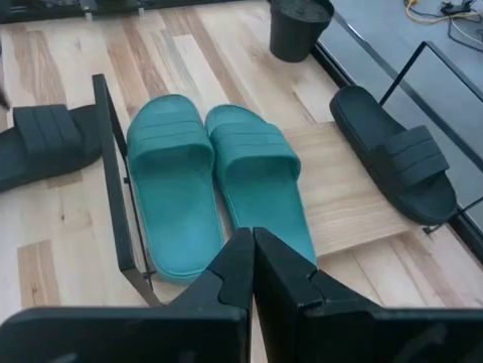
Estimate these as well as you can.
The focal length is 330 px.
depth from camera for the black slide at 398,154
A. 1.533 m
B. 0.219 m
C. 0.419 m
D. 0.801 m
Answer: C.
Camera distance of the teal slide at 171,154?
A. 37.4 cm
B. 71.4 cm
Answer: A.
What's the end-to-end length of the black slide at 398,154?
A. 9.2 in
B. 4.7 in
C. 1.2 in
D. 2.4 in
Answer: A.
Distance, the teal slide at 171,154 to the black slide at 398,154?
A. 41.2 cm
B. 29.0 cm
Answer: B.
